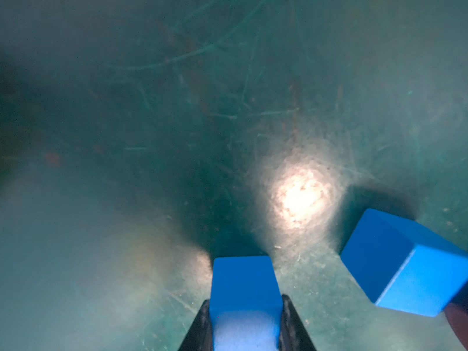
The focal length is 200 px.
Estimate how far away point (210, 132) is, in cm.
8.0
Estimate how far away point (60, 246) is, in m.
0.097
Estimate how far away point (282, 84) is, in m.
0.074
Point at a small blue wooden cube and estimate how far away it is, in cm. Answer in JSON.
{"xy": [408, 267], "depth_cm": 7.7}
